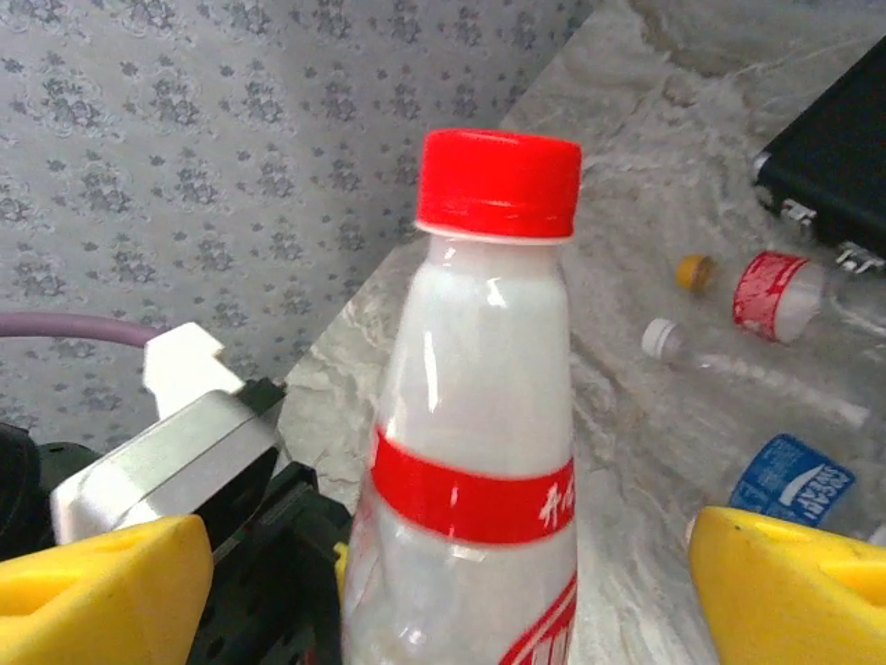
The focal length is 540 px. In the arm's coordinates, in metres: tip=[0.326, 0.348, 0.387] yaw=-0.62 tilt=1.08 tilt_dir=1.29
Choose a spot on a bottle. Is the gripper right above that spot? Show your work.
Bottle: at (478, 430)
Where the gripper would land: (504, 552)
Gap right in the image: about 0.004 m
Gap up in the image: about 0.020 m
Image right, in the arm's axes = (cos(yaw), sin(yaw)) = (cos(-0.62), sin(-0.62)) = (0.814, -0.581)
Image up, in the arm's axes = (-sin(yaw), cos(yaw)) = (0.581, 0.814)
Move = gap right * image right + gap up * image up = 0.004 * (0.814, -0.581) + 0.020 * (0.581, 0.814) = (0.015, 0.014) m
New position = tip + move = (0.326, 0.348) + (0.015, 0.014) = (0.341, 0.362) m
Distance to move = sqrt(0.015^2 + 0.014^2) = 0.021 m
Lined up (within 0.02 m)? 0.021 >= 0.02, so no
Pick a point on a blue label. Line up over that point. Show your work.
Blue label: at (791, 478)
Where the gripper would land: (504, 552)
Gap right in the image: about 0.052 m
Gap up in the image: about 0.069 m
Image right, in the arm's axes = (cos(yaw), sin(yaw)) = (cos(-0.62), sin(-0.62)) = (0.814, -0.581)
Image up, in the arm's axes = (-sin(yaw), cos(yaw)) = (0.581, 0.814)
Move = gap right * image right + gap up * image up = 0.052 * (0.814, -0.581) + 0.069 * (0.581, 0.814) = (0.082, 0.026) m
New position = tip + move = (0.326, 0.348) + (0.082, 0.026) = (0.408, 0.374) m
Distance to move = sqrt(0.082^2 + 0.026^2) = 0.086 m
Lined up to begin with (within 0.02 m)? 0.086 >= 0.02, so no
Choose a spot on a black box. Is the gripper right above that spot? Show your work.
Black box: at (831, 151)
Where the gripper would land: (504, 552)
Gap right in the image: about 0.145 m
Gap up in the image: about 0.284 m
Image right, in the arm's axes = (cos(yaw), sin(yaw)) = (cos(-0.62), sin(-0.62)) = (0.814, -0.581)
Image up, in the arm's axes = (-sin(yaw), cos(yaw)) = (0.581, 0.814)
Move = gap right * image right + gap up * image up = 0.145 * (0.814, -0.581) + 0.284 * (0.581, 0.814) = (0.283, 0.147) m
New position = tip + move = (0.326, 0.348) + (0.283, 0.147) = (0.609, 0.495) m
Distance to move = sqrt(0.283^2 + 0.147^2) = 0.319 m
Lined up (within 0.02 m)? 0.319 >= 0.02, so no
